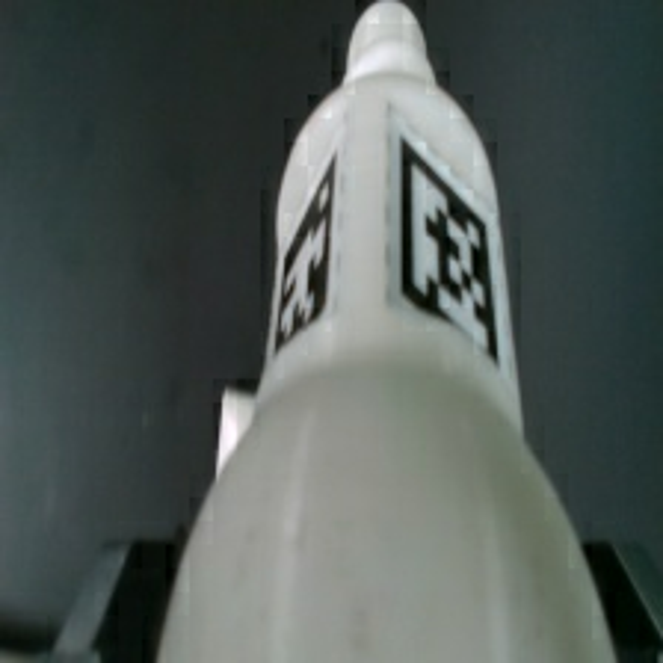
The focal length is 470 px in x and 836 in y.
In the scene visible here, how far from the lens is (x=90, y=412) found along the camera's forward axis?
0.713ft

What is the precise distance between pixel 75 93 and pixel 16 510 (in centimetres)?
11.1

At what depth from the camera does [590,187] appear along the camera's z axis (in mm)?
243

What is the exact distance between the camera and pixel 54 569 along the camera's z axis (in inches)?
8.59

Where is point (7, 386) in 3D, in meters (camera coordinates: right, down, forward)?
(-0.149, 0.015, 0.212)

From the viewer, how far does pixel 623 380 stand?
249mm

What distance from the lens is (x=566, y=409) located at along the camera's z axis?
0.246 metres

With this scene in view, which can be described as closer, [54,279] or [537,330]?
[54,279]

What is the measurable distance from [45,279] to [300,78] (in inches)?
5.01

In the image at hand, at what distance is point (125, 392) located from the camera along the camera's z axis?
8.62 inches

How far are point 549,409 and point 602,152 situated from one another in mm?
80

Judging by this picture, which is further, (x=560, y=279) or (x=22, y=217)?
(x=560, y=279)

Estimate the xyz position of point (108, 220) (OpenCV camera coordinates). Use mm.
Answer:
(-105, -27, 215)

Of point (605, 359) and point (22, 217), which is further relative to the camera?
point (605, 359)

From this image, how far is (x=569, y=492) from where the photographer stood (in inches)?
9.76

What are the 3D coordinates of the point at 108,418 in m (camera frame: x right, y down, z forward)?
(-0.106, 0.024, 0.218)

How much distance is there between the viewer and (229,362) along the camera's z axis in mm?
224

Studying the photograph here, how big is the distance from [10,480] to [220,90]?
0.139 m

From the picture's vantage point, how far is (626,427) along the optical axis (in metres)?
0.250

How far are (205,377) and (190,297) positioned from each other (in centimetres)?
2.2

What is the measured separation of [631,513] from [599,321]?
6.2cm
